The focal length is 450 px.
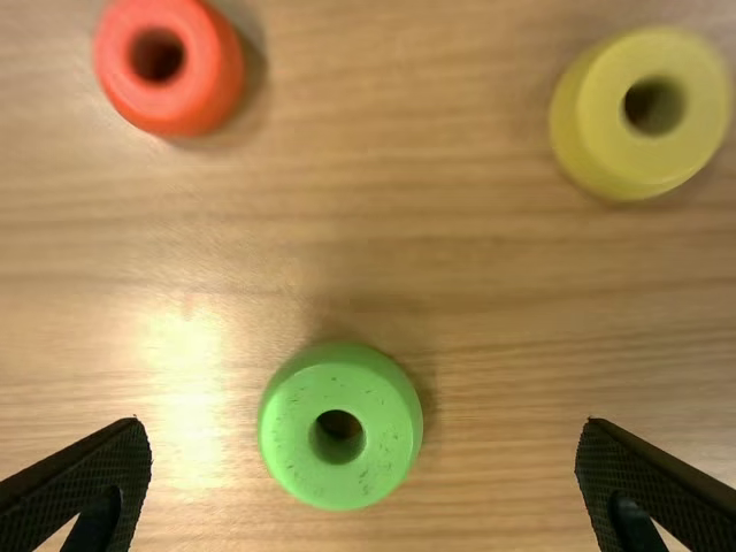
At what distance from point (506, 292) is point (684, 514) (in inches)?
3.63

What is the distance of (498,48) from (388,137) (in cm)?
4.5

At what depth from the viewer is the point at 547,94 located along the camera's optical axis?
5.67 inches

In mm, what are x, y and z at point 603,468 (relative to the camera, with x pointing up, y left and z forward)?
(-36, -46, 83)

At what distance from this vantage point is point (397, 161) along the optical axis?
148mm

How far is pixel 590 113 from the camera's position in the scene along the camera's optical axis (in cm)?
12.5

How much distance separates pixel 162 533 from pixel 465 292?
0.462 ft

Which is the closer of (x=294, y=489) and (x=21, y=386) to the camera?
(x=294, y=489)

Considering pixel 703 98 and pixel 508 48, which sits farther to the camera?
pixel 508 48

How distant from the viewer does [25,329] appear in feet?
0.519

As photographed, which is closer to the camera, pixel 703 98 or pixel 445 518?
pixel 703 98

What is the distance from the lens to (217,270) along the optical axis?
153 mm

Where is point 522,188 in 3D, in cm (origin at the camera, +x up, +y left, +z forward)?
(3.0, -5.3, 14.7)

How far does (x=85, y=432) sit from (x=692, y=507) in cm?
17.9

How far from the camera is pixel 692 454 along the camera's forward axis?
153 mm

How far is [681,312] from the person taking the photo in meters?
0.149

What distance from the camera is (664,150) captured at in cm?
12.5
